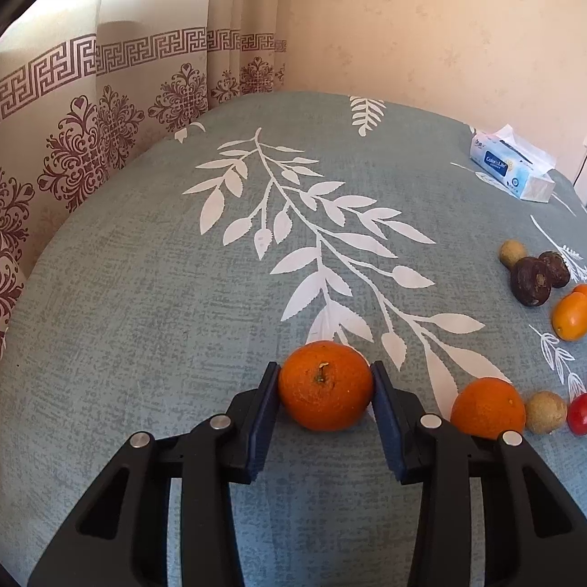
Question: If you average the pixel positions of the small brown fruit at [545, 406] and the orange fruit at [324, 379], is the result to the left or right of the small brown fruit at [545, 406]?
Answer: left

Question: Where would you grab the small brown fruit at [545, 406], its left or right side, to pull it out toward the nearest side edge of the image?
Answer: right

